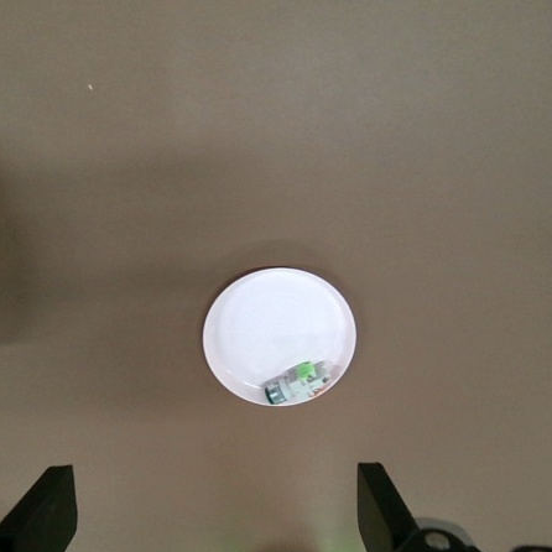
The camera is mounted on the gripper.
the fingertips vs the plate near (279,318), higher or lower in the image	Lower
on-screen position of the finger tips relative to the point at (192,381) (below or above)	Below
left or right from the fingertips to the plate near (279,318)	Right
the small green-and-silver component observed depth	23 inches
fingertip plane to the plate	17 inches
